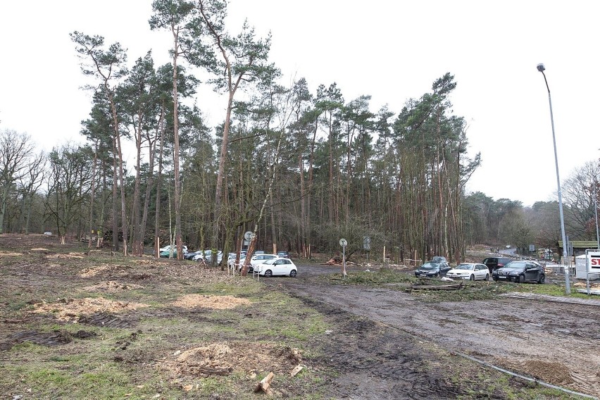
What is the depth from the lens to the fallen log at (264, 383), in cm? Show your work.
Edges: (270, 372), (265, 393)
Physical span parallel to the image plane ≈ 28.3 cm
Span in pixels = √((270 - 265)² + (393 - 372)²) = 22 px
Focal length ≈ 380 px
Distance from the camera = focal length × physical span / span in pixels = 380 × 28.3 / 22 = 488.8 cm
